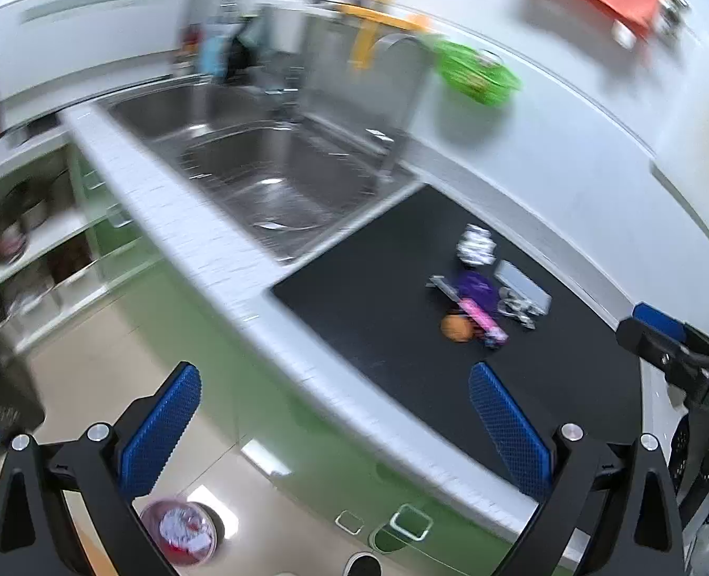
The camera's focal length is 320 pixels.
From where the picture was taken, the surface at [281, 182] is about 27.9 inches away.
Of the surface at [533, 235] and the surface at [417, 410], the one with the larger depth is the surface at [533, 235].
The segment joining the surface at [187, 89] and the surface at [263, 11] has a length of 12.8 inches.
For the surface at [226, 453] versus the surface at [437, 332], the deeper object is the surface at [226, 453].
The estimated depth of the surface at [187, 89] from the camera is 28.5 inches.
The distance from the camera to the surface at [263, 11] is 22.7 inches.
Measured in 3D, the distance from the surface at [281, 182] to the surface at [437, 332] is 20.3 inches.
